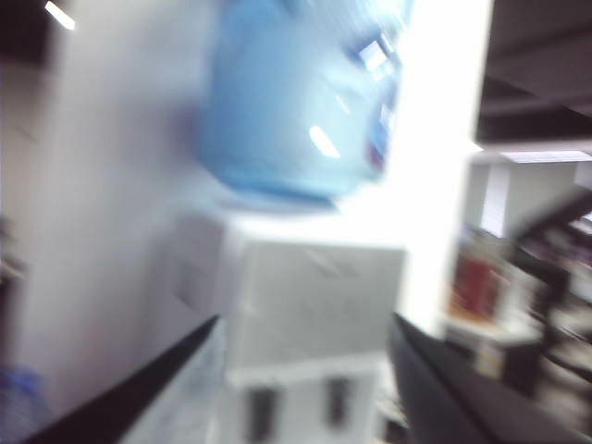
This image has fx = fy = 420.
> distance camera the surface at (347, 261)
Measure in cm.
about 50.2 centimetres
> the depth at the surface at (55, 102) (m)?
about 0.572 metres
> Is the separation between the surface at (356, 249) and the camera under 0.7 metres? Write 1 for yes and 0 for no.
1
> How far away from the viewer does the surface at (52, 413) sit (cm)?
about 59.1 centimetres
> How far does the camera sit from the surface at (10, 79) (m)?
about 3.049 metres
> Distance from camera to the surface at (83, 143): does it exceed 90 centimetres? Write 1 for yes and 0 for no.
0
